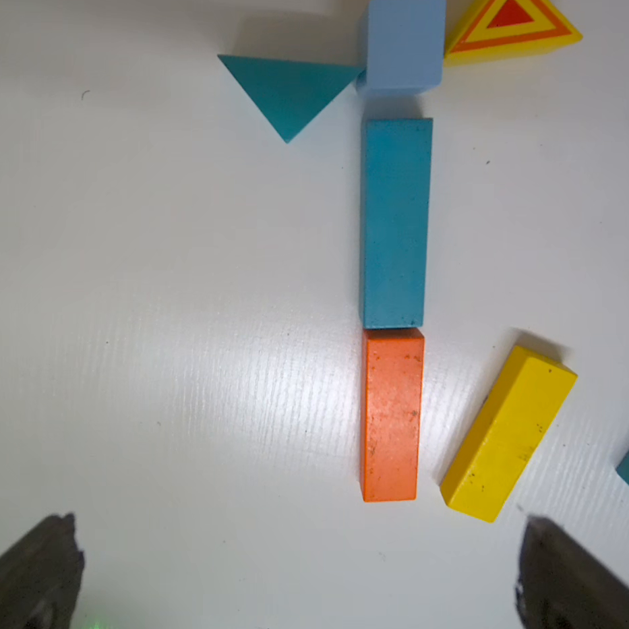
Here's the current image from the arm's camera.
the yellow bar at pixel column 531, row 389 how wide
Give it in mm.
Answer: 33 mm
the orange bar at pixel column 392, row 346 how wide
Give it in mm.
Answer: 28 mm
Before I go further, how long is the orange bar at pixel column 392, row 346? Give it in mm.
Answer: 91 mm
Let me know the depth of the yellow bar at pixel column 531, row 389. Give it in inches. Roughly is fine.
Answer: 9 in
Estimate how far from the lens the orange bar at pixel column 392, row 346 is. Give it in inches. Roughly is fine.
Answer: 9 in
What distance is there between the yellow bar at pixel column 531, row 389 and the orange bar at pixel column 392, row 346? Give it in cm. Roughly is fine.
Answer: 8 cm
